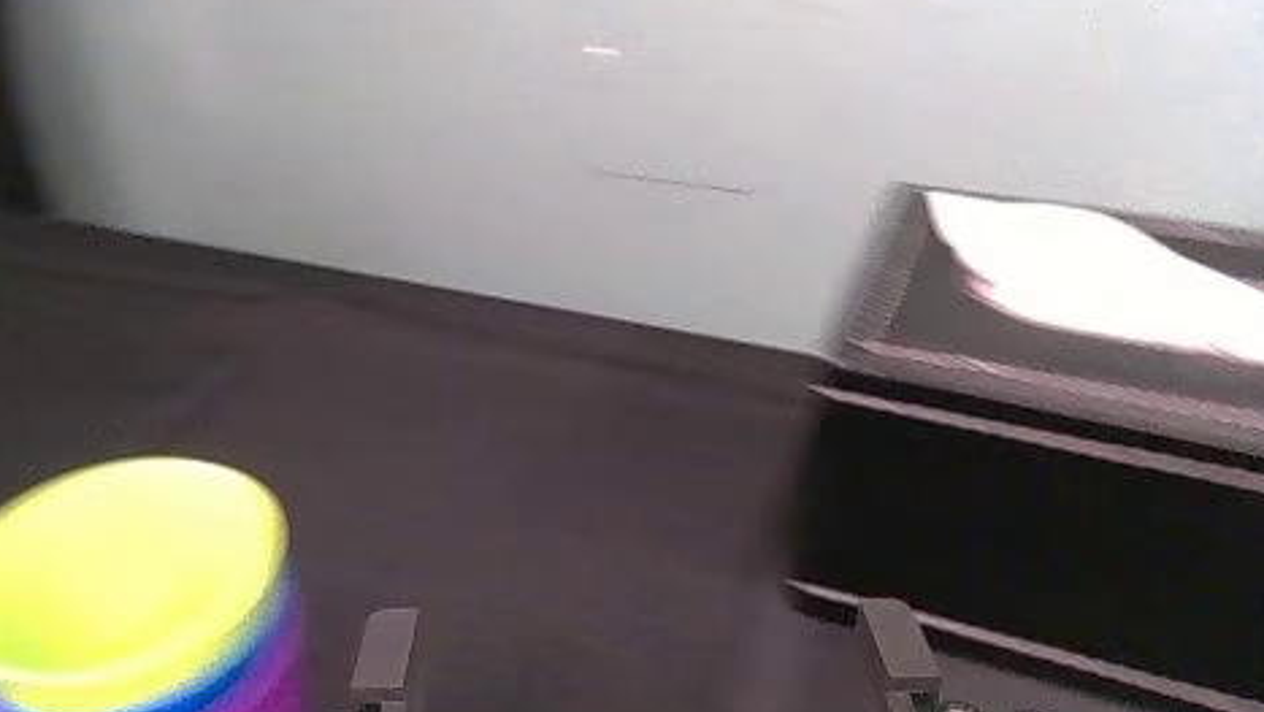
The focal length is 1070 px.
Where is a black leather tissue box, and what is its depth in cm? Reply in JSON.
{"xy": [1121, 445], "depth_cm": 26.2}
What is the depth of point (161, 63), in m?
0.89
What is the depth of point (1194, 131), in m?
0.59
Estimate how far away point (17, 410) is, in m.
0.45
